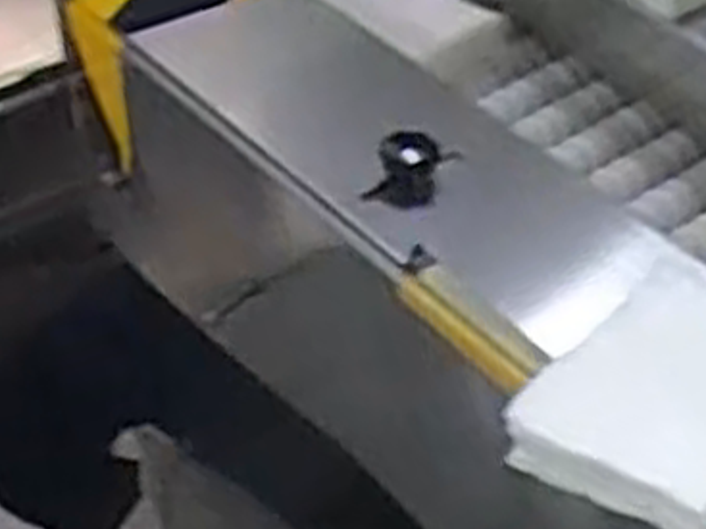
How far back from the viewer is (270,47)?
2.333ft

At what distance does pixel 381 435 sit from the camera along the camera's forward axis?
1.006 metres

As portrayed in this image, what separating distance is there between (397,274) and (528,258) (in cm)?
16.0

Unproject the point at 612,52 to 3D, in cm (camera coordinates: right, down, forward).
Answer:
(13.5, -11.0, 75.9)

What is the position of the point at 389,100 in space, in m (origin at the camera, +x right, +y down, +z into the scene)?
(0.020, -0.088, 0.785)

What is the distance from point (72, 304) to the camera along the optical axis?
1016mm

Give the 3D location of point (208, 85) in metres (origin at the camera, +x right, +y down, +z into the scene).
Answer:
(-0.071, -0.088, 0.717)

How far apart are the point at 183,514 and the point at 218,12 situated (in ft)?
1.028

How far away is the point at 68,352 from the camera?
1017 mm

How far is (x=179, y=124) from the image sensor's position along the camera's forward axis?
92.4cm

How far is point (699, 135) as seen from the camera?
0.723 meters

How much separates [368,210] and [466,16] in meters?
0.188

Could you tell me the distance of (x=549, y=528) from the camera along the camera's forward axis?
104.9 cm

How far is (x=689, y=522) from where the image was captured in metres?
0.444

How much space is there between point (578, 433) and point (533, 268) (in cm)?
23.6

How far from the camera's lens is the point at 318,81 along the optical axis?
2.437 feet
